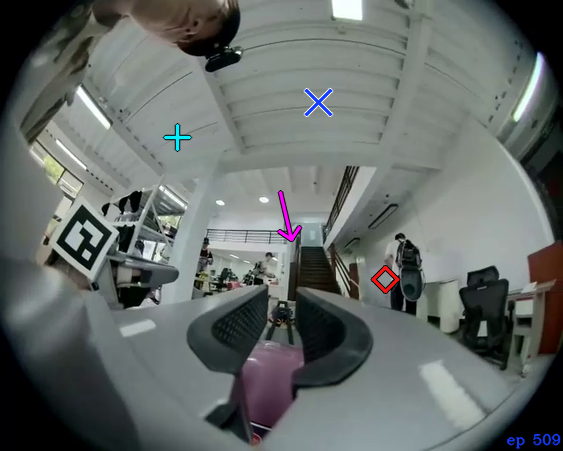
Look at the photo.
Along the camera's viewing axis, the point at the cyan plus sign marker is 1.50 m out.
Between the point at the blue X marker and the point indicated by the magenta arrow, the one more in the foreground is the point at the blue X marker.
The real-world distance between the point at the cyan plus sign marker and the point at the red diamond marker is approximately 5.57 m.
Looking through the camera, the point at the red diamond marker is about 3.01 m away.
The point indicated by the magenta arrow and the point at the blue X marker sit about 2.81 m from each other.
